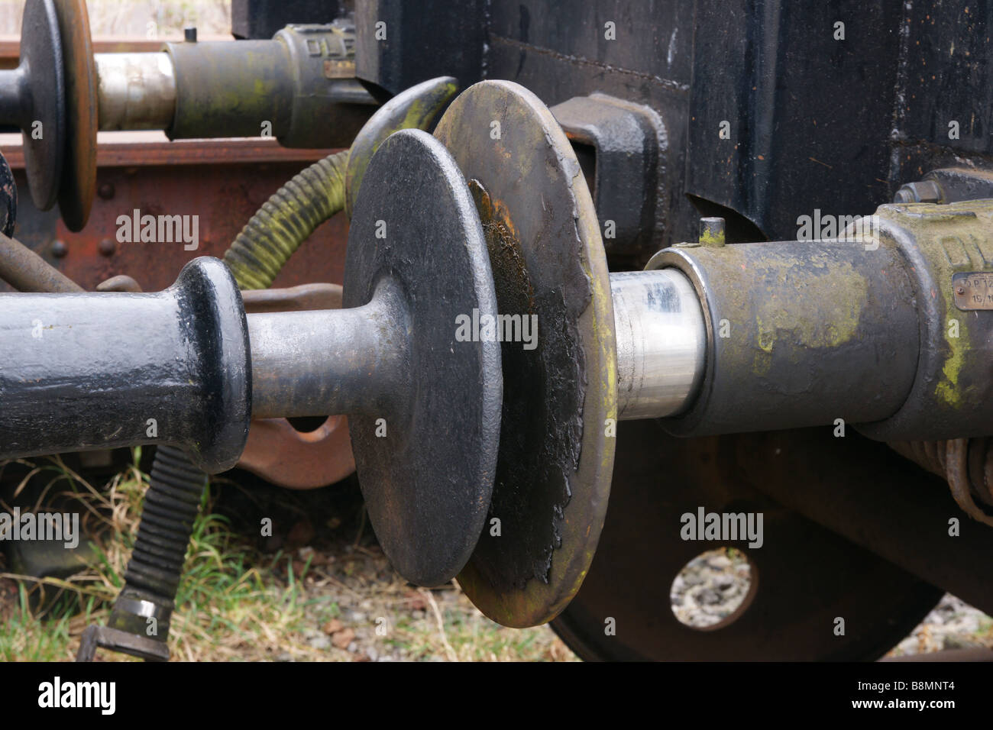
The physical length of the round buffer head at <538, 352> comes to roughly 0.4 m.
The straight-line distance between the round buffer head at <538, 352> and the polished metal shaft at <656, 343> is 0.1 m.
The camera depth at the round buffer head at <538, 352> is 1.4 m.
